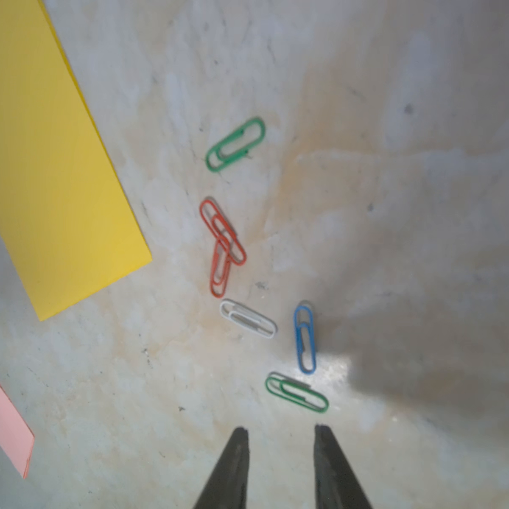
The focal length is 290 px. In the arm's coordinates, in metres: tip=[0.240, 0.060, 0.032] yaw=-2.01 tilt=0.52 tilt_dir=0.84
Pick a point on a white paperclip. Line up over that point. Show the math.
White paperclip: pixel (248, 318)
Where the gripper would land: (314, 387)
Gap right in the picture ~ -0.029 m
Gap up in the picture ~ 0.023 m
Picture right, in the arm's axes = (cos(yaw), sin(yaw)) = (cos(-2.01), sin(-2.01)) = (-0.425, -0.905)
Picture up, in the arm's axes = (-sin(yaw), cos(yaw)) = (0.905, -0.425)
Move = gap right * picture right + gap up * picture up = -0.029 * (-0.425, -0.905) + 0.023 * (0.905, -0.425) = (0.033, 0.016) m
Target = tip + move = (0.240, 0.060) + (0.033, 0.016) = (0.273, 0.076) m
Length of the move = sqrt(0.033**2 + 0.016**2) = 0.037 m
Lined up already (within 0.02 m)? 0.037 >= 0.02, so no
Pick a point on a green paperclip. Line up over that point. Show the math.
Green paperclip: pixel (296, 392)
Where the gripper would land: (314, 387)
Gap right in the picture ~ -0.008 m
Gap up in the picture ~ -0.005 m
Picture right, in the arm's axes = (cos(yaw), sin(yaw)) = (cos(-2.01), sin(-2.01)) = (-0.425, -0.905)
Picture up, in the arm's axes = (-sin(yaw), cos(yaw)) = (0.905, -0.425)
Move = gap right * picture right + gap up * picture up = -0.008 * (-0.425, -0.905) + (-0.005) * (0.905, -0.425) = (-0.001, 0.009) m
Target = tip + move = (0.240, 0.060) + (-0.001, 0.009) = (0.239, 0.069) m
Length of the move = sqrt((-0.001)**2 + 0.009**2) = 0.009 m
Lined up already (within 0.02 m)? 0.009 < 0.02, so yes
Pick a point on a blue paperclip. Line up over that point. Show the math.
Blue paperclip: pixel (305, 339)
Where the gripper would land: (314, 387)
Gap right in the picture ~ -0.004 m
Gap up in the picture ~ 0.019 m
Picture right, in the arm's axes = (cos(yaw), sin(yaw)) = (cos(-2.01), sin(-2.01)) = (-0.425, -0.905)
Picture up, in the arm's axes = (-sin(yaw), cos(yaw)) = (0.905, -0.425)
Move = gap right * picture right + gap up * picture up = -0.004 * (-0.425, -0.905) + 0.019 * (0.905, -0.425) = (0.019, -0.004) m
Target = tip + move = (0.240, 0.060) + (0.019, -0.004) = (0.259, 0.056) m
Length of the move = sqrt(0.019**2 + (-0.004)**2) = 0.019 m
Lined up already (within 0.02 m)? 0.019 < 0.02, so yes
